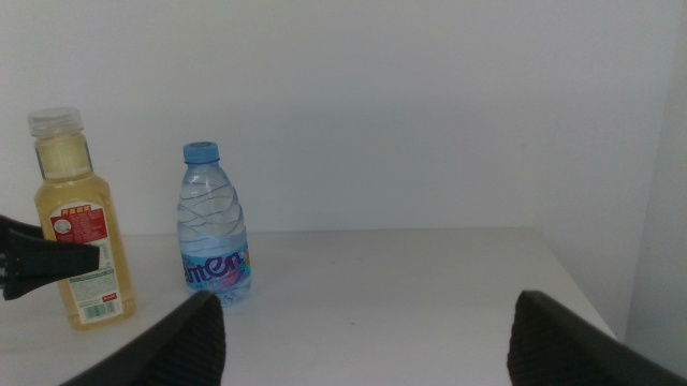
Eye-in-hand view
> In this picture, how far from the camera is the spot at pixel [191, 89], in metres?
Looks like 0.608 m.
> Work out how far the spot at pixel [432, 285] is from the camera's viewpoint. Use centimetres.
The camera is 51.9 cm from the spot at pixel [432, 285].
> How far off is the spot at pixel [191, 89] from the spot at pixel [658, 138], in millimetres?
The distance is about 581 mm.
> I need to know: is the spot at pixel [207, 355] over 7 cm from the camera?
Yes
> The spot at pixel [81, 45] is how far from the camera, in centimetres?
That's 59.5 cm.
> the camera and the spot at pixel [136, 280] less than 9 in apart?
No
